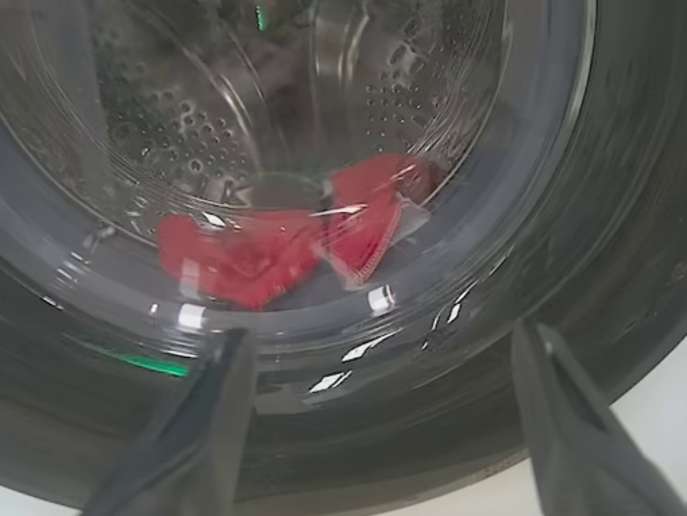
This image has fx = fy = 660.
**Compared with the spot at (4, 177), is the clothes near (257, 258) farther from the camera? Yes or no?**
yes

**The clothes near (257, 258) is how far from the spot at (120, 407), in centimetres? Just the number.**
10.5

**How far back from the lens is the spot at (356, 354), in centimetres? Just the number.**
35.1

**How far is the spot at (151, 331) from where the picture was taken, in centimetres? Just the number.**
34.8

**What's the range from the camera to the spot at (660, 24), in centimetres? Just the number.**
24.7

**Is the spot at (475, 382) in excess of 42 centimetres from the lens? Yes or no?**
no

